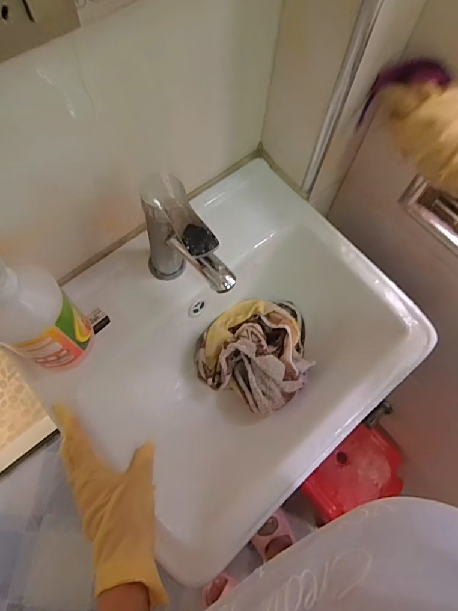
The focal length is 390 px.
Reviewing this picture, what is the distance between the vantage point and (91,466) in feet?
1.338

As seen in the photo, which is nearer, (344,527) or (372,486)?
(344,527)

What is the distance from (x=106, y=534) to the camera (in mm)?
368

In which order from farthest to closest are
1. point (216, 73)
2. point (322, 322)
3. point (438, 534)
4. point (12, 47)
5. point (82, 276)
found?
1. point (322, 322)
2. point (82, 276)
3. point (216, 73)
4. point (12, 47)
5. point (438, 534)

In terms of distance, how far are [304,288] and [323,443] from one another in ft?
0.754

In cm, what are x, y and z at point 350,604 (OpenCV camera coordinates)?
(6.5, 16.0, 21.1)

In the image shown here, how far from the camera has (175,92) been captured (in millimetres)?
404

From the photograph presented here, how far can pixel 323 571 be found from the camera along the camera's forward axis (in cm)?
24.2

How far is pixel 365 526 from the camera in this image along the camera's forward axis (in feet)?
0.833

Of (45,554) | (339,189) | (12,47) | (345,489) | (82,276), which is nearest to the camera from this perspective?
(12,47)

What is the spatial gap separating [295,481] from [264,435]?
12.6cm

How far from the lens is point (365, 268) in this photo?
0.534 m

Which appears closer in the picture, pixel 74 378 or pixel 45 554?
pixel 74 378

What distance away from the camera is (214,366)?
0.550 m

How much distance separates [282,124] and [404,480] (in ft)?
3.347

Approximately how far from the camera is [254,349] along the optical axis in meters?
0.509

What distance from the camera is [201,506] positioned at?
50.6 centimetres

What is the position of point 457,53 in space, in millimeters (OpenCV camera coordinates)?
(229, -253, 396)

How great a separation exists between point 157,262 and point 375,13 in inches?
12.77

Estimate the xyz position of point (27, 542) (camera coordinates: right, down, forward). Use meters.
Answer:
(-0.601, 0.707, 1.177)

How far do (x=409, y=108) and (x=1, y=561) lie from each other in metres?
1.489

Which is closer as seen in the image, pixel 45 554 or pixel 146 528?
pixel 146 528

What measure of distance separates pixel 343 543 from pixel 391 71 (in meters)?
0.455
